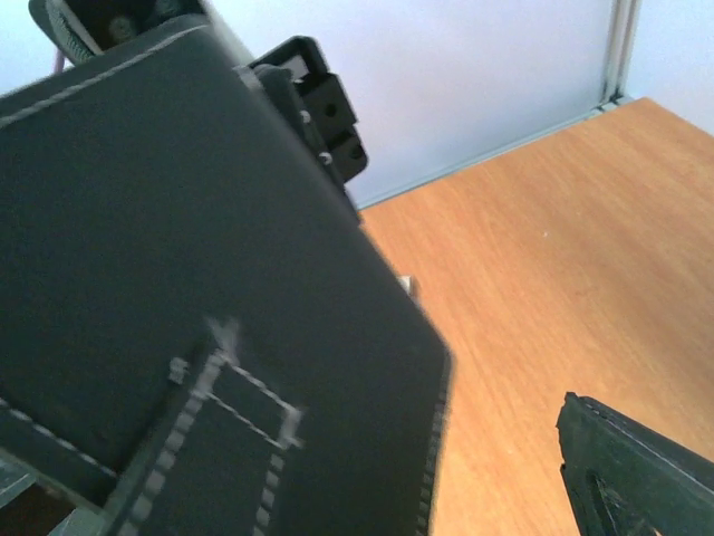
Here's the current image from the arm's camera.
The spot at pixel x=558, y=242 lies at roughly 61.7 centimeters from the camera.
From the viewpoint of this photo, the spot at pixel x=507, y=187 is 71.5 centimeters away.
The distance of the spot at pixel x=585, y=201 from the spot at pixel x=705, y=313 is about 22.1 centimeters.
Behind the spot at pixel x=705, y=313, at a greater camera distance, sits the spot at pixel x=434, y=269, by 15.0 centimeters.
